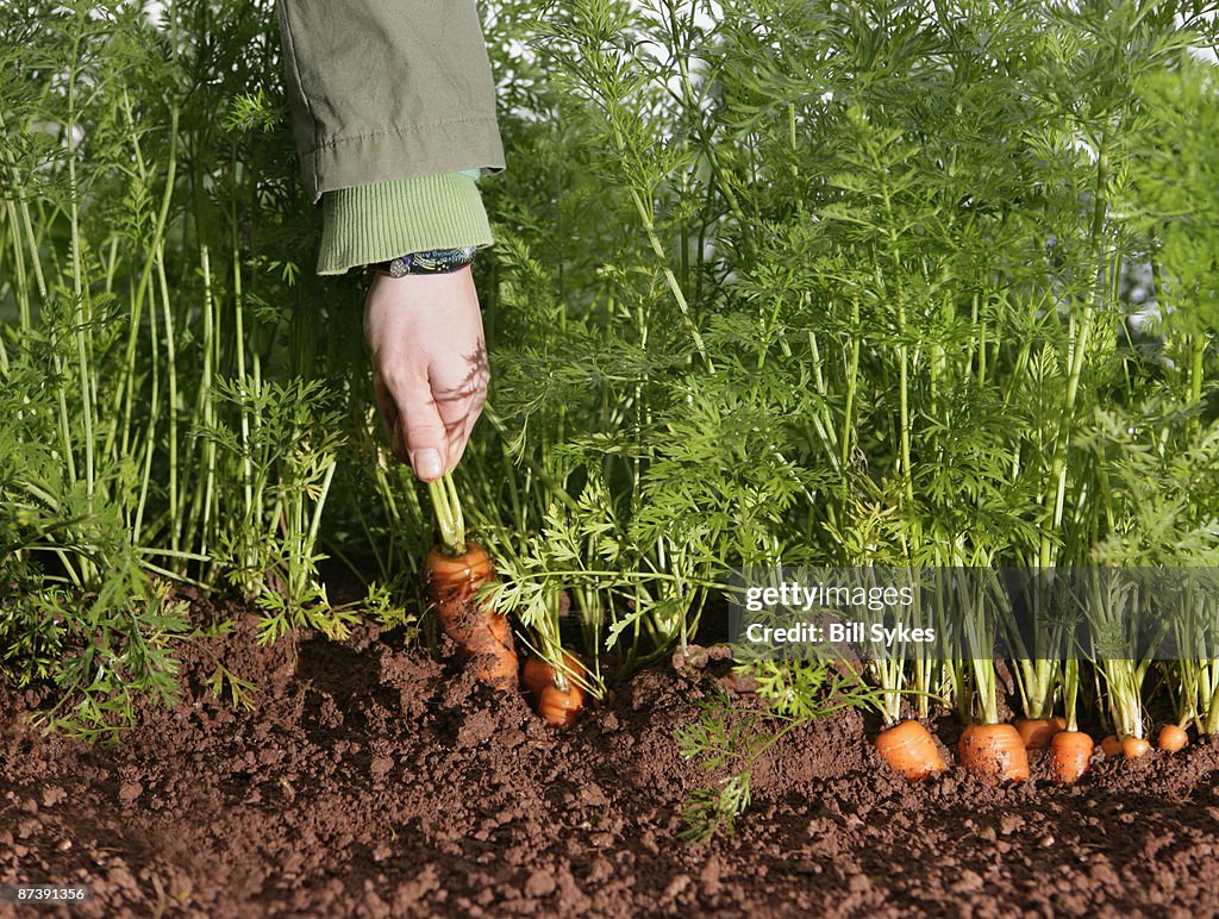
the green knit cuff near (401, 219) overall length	0.097 metres
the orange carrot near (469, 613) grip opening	0.049 metres
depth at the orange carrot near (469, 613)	1.248 metres
